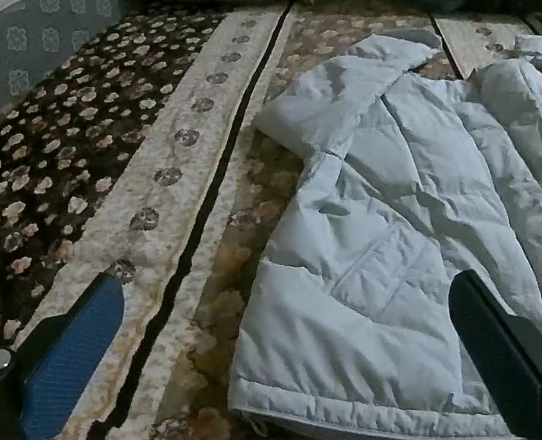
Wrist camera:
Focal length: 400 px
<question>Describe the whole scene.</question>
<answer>A pale, quilted padded jacket lies spread out on a patterned fabric surface with flowers and dark stripes. The fabric has a dark floral area on the left and lighter bands beside it. Two dark gripper fingers with blue inner faces reach in from the lower left and lower right.</answer>
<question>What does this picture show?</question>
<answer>It shows a pale padded jacket laid out on floral, striped fabric, with a gripper's two fingers at the lower edges.</answer>
<question>Can you tell how far the point at (130,206) is from the camera (centimetres)? A rough figure will do. Just the number.</question>
<answer>56</answer>
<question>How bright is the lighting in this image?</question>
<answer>The lighting is fairly dim, though the main shapes and patterns can still be made out.</answer>
